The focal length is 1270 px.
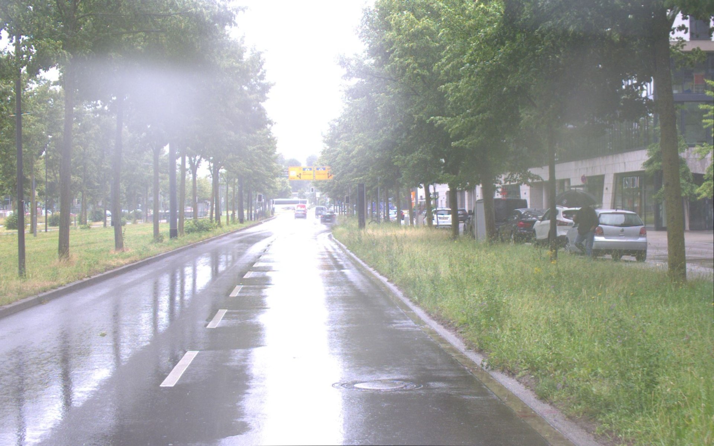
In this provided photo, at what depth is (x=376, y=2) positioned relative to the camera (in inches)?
1595

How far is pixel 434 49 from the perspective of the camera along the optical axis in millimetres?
38077

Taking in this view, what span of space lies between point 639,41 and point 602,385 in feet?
51.9

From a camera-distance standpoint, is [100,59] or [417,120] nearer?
[100,59]

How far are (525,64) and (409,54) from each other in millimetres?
16031

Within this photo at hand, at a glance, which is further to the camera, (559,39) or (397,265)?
(397,265)

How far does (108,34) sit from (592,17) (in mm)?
14754

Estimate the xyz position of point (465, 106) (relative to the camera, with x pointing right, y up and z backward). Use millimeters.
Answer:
(3329, 3322, -38132)

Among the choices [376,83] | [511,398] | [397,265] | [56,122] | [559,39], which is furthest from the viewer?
[56,122]

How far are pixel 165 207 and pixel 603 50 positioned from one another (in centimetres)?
2857

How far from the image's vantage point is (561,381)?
10.9 m

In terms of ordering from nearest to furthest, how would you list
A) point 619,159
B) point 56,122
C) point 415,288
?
point 415,288, point 56,122, point 619,159

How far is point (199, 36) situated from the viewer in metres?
30.2

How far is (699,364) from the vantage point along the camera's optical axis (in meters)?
10.8

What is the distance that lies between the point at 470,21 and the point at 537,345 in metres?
18.5

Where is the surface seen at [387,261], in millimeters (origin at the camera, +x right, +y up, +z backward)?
(842, -1096, -32363)

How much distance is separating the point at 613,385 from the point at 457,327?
22.2 ft

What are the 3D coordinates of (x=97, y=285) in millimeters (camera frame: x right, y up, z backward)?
(-5112, -1315, -25318)

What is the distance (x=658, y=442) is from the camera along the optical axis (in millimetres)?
7706

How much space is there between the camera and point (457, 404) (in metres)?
38.5

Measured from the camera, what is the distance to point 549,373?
35.5 feet

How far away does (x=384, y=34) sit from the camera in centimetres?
4057

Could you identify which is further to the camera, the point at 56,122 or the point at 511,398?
the point at 56,122
